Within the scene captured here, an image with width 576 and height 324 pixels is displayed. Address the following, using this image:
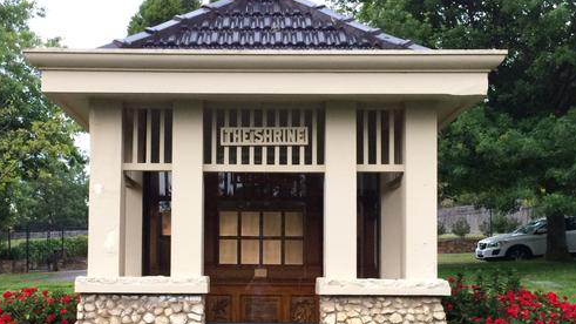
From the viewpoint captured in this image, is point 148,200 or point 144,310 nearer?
point 144,310

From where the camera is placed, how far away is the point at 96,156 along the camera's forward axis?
592 cm

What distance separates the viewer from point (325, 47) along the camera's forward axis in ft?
20.5

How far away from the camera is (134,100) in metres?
6.06

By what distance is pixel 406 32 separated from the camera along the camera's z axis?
13948 mm

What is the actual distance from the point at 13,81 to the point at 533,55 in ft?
45.8

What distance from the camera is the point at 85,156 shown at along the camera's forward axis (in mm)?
23042

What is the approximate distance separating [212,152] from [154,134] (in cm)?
134

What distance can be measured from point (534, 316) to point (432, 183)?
5.52ft

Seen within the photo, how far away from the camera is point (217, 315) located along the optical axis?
24.7 feet

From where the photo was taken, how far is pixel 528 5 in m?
13.2

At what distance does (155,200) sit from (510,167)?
8.69m

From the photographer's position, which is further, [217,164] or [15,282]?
[15,282]

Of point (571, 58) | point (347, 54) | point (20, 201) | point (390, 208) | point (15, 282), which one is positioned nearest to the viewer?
point (347, 54)

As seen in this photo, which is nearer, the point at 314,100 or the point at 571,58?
the point at 314,100

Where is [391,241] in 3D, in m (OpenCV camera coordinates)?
(1.15, 0.89, 7.07)

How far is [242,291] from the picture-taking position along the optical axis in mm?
7534

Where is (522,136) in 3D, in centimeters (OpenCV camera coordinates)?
(477, -51, 1293)

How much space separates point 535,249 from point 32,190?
31228 millimetres

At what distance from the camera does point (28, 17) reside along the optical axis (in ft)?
70.4

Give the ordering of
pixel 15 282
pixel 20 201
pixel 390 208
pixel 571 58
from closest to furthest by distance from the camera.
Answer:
pixel 390 208
pixel 571 58
pixel 15 282
pixel 20 201

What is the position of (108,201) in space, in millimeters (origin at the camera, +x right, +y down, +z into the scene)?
(-1690, 370, 5919)

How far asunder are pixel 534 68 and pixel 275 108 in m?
9.57
